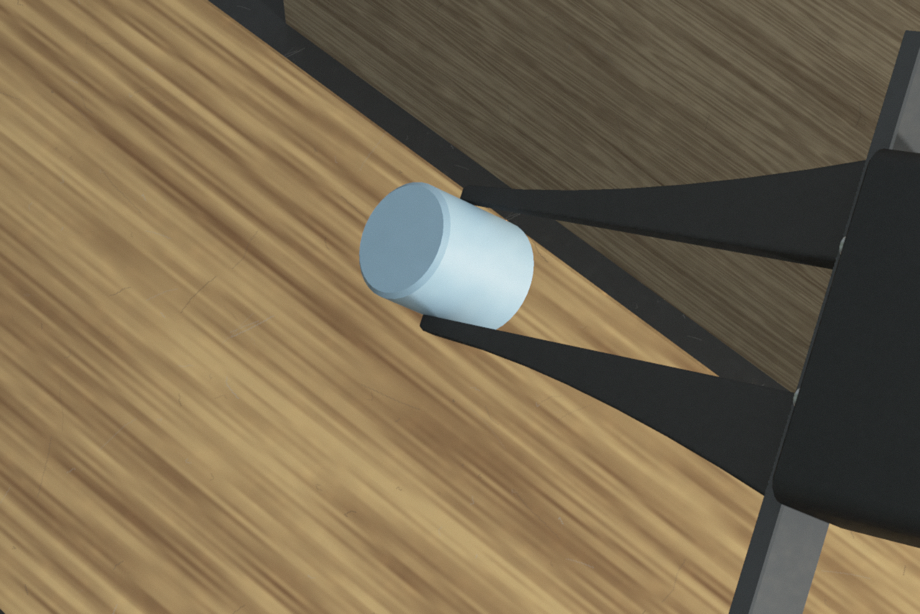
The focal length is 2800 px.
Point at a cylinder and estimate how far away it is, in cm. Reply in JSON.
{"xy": [445, 257], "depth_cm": 67.3}
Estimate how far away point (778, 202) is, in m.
0.622
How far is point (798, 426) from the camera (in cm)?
58.7
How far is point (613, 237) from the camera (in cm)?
165.4
